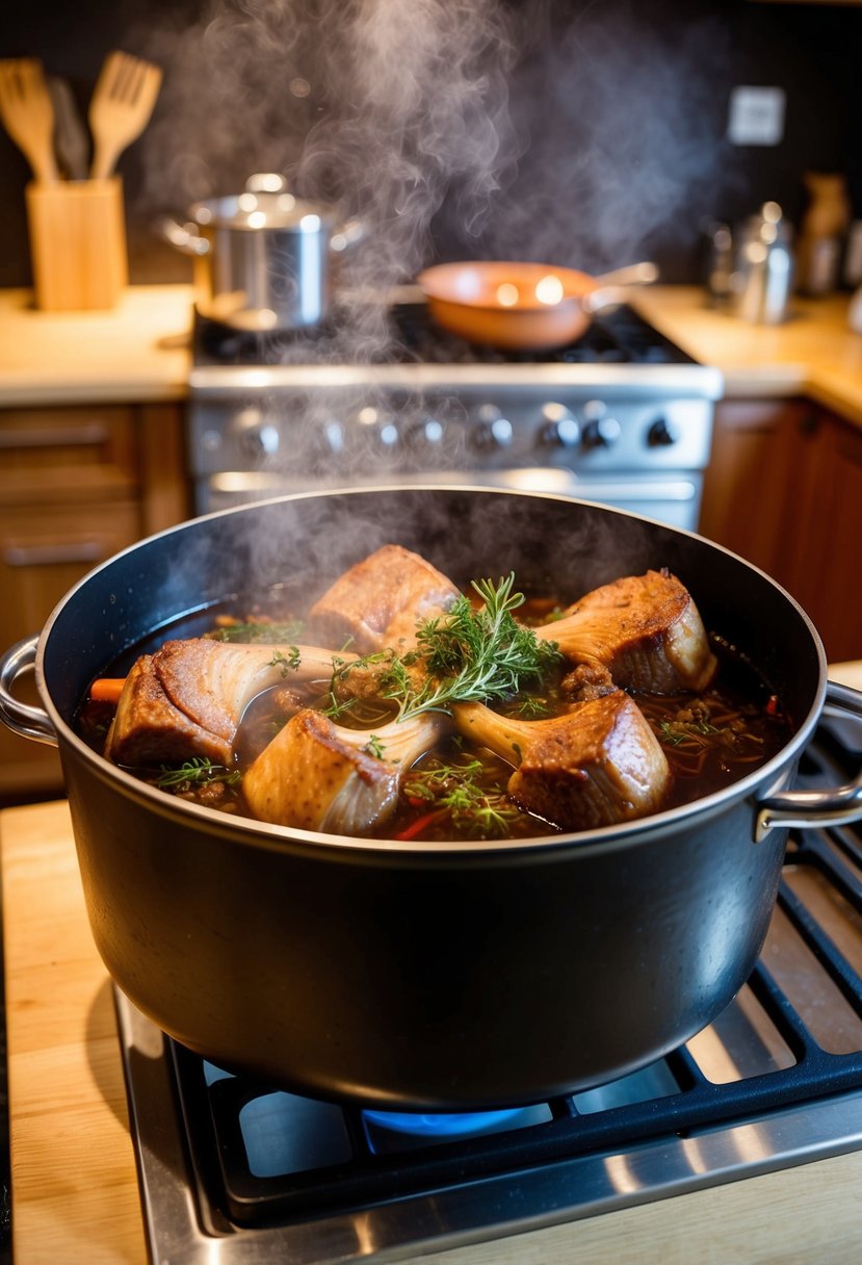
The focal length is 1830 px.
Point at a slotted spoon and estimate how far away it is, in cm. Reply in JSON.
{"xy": [121, 107], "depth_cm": 265.4}
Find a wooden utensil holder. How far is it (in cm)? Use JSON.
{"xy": [77, 243], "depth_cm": 262.9}
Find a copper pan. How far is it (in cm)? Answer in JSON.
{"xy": [522, 302], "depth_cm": 263.2}
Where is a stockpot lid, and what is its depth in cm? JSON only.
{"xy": [263, 209], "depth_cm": 268.0}
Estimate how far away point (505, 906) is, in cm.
134.1
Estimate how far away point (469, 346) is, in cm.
256.3
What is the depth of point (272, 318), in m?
2.514
